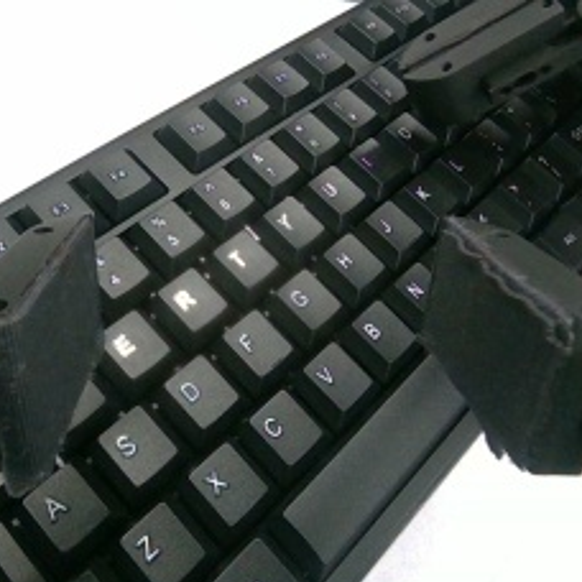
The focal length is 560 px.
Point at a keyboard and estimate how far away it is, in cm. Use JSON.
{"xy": [233, 430], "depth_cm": 13.0}
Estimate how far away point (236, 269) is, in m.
0.14
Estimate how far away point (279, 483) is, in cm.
12.6
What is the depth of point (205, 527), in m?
0.12
